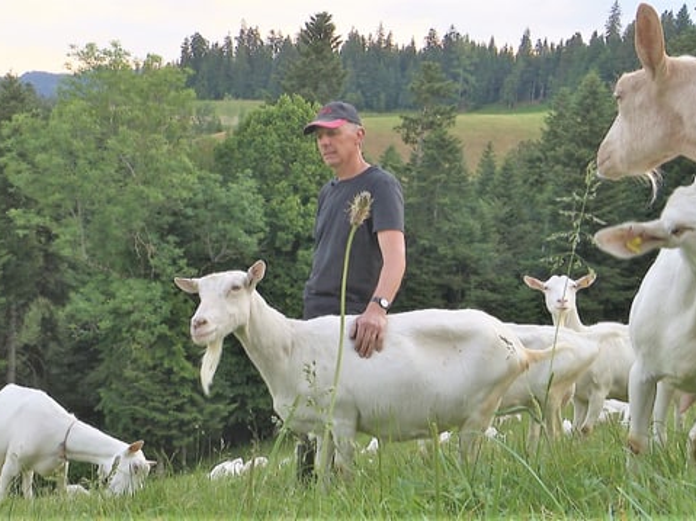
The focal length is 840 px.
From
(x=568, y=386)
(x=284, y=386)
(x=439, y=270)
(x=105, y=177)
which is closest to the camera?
(x=284, y=386)

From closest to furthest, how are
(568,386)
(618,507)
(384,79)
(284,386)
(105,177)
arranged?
(618,507), (284,386), (568,386), (105,177), (384,79)

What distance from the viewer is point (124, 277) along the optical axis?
3336 cm

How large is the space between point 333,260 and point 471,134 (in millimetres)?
73067

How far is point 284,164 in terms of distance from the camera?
118ft

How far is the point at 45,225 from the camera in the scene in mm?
34649

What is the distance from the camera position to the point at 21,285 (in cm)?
3709

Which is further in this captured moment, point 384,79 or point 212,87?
point 384,79

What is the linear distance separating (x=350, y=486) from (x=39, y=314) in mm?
35475

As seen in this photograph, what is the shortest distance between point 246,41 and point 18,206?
1733 cm

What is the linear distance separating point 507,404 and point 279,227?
1128 inches

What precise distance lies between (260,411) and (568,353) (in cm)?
2799

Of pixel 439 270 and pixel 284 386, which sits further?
pixel 439 270

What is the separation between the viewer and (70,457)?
34.7ft

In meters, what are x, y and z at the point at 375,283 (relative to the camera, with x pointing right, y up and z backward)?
(0.16, -0.14, -5.00)

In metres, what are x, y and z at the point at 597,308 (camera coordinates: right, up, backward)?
(10.27, -1.97, -34.97)

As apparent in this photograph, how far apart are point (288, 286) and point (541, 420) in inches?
1241

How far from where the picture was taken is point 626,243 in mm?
2900

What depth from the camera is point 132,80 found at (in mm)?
33404

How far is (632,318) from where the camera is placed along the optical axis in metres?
3.85

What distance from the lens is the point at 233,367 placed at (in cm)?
3254

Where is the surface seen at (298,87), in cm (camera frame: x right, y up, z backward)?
(-267, 932, -4502)

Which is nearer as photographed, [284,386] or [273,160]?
[284,386]
